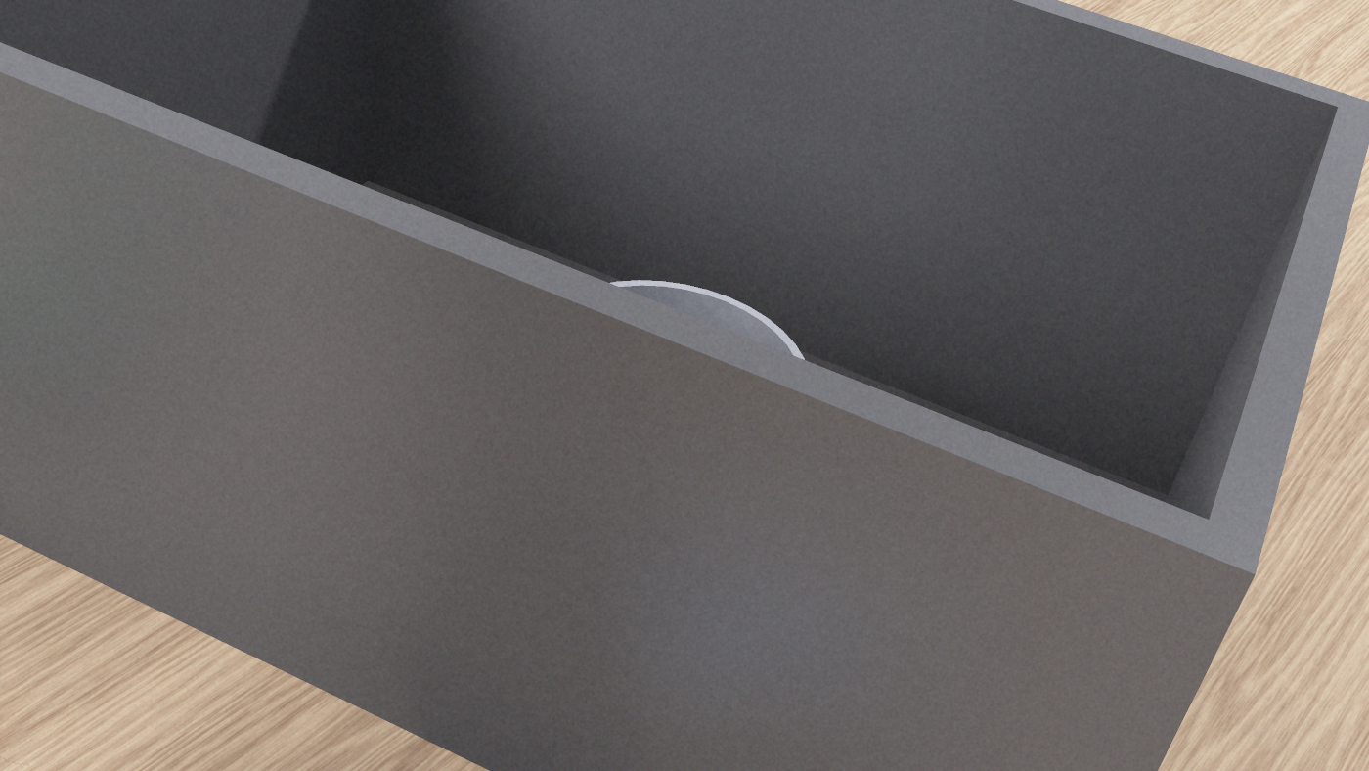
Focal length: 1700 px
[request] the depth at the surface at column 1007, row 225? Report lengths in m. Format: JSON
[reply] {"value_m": 0.62}
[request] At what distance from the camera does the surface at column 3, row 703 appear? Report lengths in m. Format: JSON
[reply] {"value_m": 0.49}
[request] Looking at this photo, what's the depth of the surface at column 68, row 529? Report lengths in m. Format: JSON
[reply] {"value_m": 0.52}
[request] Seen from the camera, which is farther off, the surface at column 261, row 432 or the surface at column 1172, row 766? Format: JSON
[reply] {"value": "surface at column 1172, row 766"}
